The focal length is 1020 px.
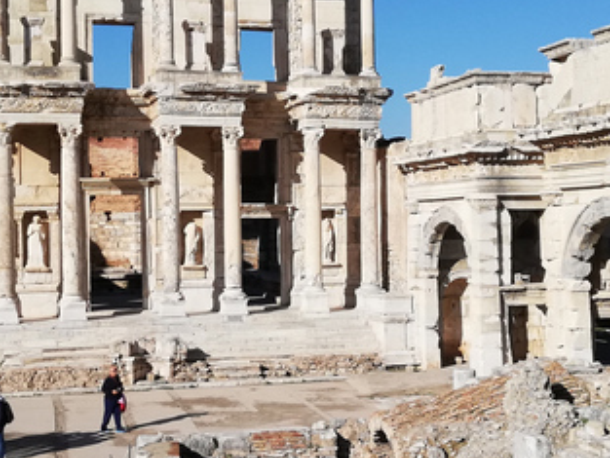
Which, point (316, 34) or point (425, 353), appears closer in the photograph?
point (425, 353)

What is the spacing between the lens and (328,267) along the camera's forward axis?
29.4 meters

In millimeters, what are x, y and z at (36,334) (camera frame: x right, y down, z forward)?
(-6547, 2562, 24540)

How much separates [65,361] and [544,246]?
1123 centimetres

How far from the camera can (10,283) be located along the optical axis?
25.9 m

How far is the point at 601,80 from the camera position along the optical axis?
18.1 metres

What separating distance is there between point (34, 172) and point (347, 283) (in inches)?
371

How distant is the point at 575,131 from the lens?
18.4 meters

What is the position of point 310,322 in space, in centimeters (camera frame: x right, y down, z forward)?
(15, 249, 2695)

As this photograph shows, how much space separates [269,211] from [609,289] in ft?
37.7

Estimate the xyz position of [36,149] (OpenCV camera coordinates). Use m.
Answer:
(-7.35, -2.17, 27.79)

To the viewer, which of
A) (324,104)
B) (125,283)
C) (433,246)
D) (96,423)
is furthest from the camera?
(125,283)

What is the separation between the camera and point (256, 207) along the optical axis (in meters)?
29.3

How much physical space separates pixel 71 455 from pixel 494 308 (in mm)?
9027

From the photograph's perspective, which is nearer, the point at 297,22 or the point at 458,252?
the point at 458,252

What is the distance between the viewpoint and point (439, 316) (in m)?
24.8

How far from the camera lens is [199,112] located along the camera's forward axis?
27.1 m

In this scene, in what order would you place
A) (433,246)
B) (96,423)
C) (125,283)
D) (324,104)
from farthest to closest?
(125,283) > (324,104) > (433,246) > (96,423)

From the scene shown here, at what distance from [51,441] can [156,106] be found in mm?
12150

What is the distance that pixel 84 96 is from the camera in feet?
88.9

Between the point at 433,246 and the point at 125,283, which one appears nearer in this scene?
the point at 433,246

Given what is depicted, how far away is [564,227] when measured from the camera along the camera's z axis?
19314mm

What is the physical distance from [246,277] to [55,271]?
12.0 metres
